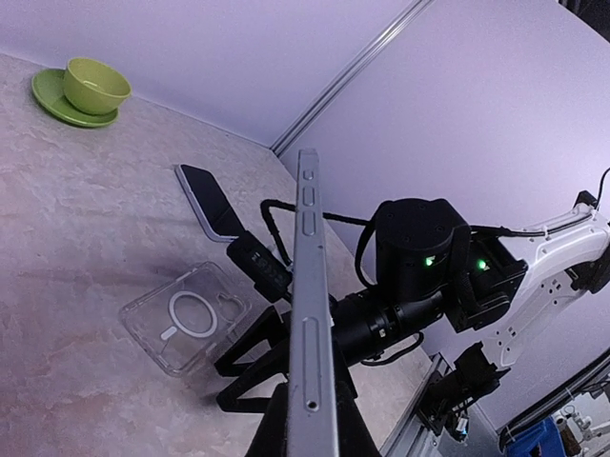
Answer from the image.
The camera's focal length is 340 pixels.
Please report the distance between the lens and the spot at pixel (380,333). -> Somewhere near 0.259 meters.
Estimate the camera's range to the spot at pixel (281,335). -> About 0.255 meters from the camera.
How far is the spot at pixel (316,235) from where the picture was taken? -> Looks like 0.115 meters.
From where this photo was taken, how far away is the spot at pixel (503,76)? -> I'd say 0.693 meters.
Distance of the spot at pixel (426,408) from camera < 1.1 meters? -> Yes.
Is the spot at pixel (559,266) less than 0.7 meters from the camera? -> Yes.
